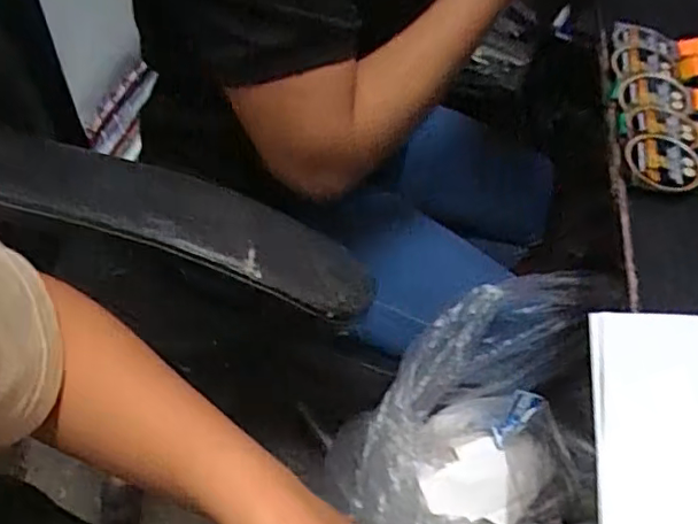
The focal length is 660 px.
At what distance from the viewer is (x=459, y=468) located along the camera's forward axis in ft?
2.372

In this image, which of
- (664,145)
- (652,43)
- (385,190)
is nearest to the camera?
(664,145)

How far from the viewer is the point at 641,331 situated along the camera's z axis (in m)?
0.436

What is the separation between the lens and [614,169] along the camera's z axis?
0.574m

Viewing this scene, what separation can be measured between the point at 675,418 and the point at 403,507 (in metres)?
0.231

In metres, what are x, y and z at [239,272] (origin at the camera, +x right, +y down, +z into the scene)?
(-0.084, 0.009, 0.502)

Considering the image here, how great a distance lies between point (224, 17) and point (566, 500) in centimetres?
54.2

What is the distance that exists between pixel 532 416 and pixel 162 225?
0.478m

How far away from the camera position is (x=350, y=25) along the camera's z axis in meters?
0.506

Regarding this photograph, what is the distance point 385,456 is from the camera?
1.764 ft

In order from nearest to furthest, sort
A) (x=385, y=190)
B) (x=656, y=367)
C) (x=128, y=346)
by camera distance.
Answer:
(x=128, y=346)
(x=656, y=367)
(x=385, y=190)

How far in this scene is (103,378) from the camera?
35.9cm

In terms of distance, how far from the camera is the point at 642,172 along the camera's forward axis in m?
0.543

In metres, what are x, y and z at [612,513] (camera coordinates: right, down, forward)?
(0.144, 0.137, 0.358)

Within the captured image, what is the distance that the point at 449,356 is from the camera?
59.5 centimetres

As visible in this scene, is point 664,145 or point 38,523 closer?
point 38,523

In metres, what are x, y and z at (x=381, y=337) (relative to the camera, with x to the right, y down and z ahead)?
(0.036, 0.083, 0.720)

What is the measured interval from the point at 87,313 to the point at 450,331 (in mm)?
335

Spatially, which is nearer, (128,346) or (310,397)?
(128,346)

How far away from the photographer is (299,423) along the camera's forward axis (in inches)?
30.09

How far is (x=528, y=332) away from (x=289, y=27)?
40.0cm

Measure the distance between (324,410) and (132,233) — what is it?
35.1cm

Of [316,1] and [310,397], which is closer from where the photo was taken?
[316,1]
